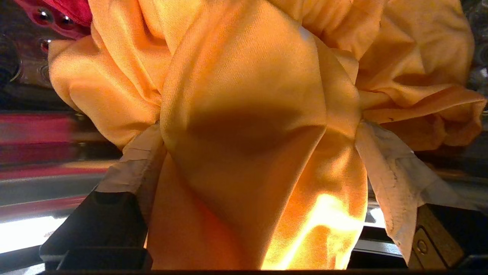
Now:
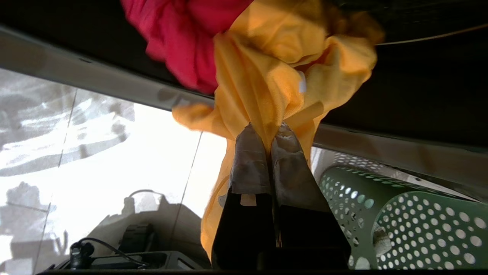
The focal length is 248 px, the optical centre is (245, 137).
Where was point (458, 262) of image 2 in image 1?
out of view
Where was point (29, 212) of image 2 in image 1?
out of view
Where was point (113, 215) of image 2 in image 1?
out of view
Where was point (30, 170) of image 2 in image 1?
out of view
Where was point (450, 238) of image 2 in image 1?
out of view
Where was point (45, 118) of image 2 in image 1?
out of view
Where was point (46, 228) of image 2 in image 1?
out of view
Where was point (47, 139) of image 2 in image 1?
out of view
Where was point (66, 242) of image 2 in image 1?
out of view
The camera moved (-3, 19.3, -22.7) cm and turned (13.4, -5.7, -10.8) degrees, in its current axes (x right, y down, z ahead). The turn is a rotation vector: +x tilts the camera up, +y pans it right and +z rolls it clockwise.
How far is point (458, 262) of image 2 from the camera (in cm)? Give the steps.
Match in image 1: out of view, so can't triangulate
Depth by eye ≈ 52.4 cm
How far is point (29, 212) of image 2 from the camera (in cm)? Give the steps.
Match in image 1: out of view, so can't triangulate
Depth by eye ≈ 65.8 cm
